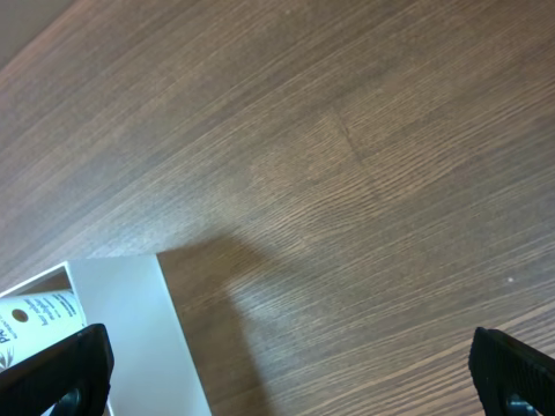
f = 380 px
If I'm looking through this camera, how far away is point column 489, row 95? ~28.6 cm.
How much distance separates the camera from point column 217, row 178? ~36.6 cm.
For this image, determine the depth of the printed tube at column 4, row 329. ~24.9 cm.
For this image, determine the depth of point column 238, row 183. ~35.8 cm.
